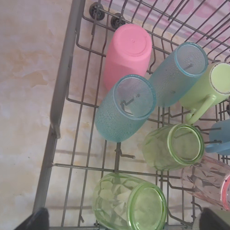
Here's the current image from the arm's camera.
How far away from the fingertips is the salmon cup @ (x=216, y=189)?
23 centimeters
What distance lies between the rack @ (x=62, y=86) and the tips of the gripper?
9 centimeters
